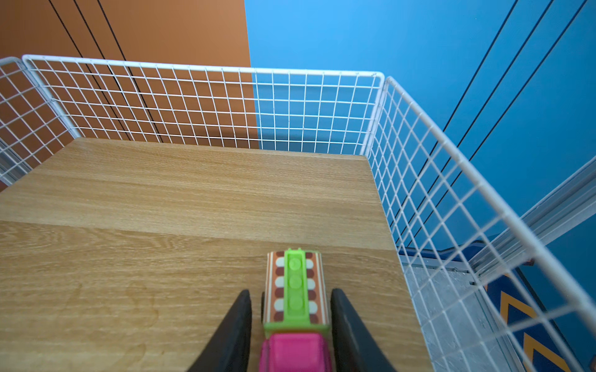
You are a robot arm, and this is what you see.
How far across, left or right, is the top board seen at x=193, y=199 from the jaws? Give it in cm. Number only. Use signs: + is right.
-7.1
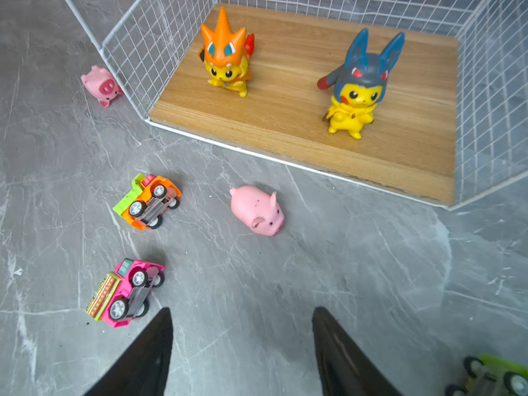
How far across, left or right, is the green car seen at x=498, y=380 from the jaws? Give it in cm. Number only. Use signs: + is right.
15.3
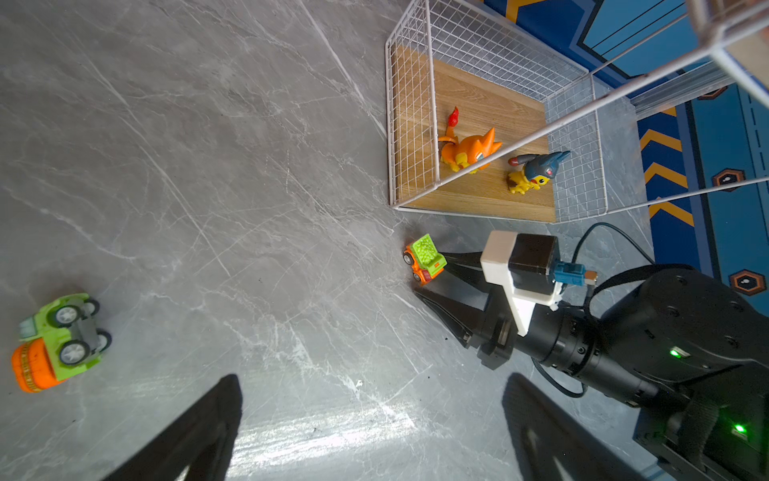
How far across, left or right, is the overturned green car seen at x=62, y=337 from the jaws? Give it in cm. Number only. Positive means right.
-19.1
